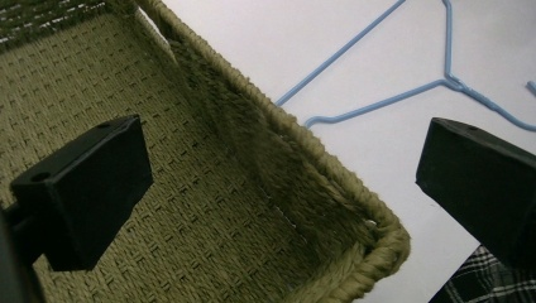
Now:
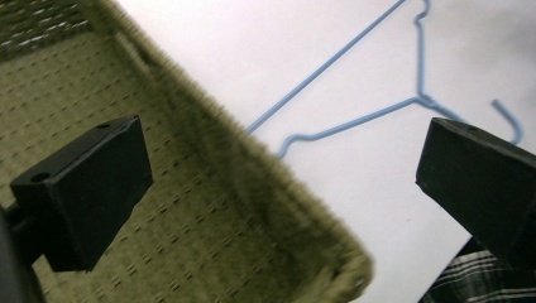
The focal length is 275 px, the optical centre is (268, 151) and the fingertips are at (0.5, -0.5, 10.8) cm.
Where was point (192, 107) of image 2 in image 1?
[216, 81]
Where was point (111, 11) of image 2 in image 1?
out of view
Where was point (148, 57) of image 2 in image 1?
[172, 28]
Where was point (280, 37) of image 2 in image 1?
[299, 17]
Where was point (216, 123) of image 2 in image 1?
[243, 95]
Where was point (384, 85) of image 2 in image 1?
[409, 66]
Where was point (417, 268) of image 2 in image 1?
[440, 255]
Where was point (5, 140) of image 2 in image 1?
[29, 120]
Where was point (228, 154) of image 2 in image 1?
[251, 130]
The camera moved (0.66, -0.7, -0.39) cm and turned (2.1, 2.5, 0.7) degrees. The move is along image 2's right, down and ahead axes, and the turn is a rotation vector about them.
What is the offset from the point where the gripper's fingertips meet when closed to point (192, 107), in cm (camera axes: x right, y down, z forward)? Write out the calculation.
In image 1: (216, 81)
Lens distortion: small
Corrected for the turn = (216, 81) rotated by (-2.1, -2.5, -0.7) degrees = (203, 92)
Parallax in y = 92 - 107 = -15 px
Pixels from centre = 92 - 151 = -59 px
Depth = (focal length * move down - pixels from centre * move ahead) / parallax = (275 * (-0.7) - (-59) * (-0.39)) / (-15) = (-192.5 - 23.01) / (-15) = -215.51 / (-15) = 14.4 cm
Right of the camera = (x - centre x) * depth / focal length = (192 - 268) * 14.4 / 275 = -4.0 cm
Down from the camera = (y - centre y) * depth / focal length = (107 - 151) * 14.4 / 275 = -2.3 cm
Offset = (right, down, depth) - fingertips = (-4.0, -2.3, 14.4) - (0.5, -0.5, 10.8) = (-4.5, -1.8, 3.6) cm
Between the fingers? no
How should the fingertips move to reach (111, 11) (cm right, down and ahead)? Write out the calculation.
In image 1: out of view, so can't triangulate
Depth by eye ~ 15.2 cm
Right of the camera = (x - centre x) * depth / focal length = (111 - 268) * 15.2 / 275 = -8.7 cm
Down from the camera = (y - centre y) * depth / focal length = (11 - 151) * 15.2 / 275 = -7.7 cm
Offset = (right, down, depth) - fingertips = (-8.7, -7.7, 15.2) - (0.5, -0.5, 10.8) = (-9.2, -7.2, 4.4) cm
Between the fingers? no
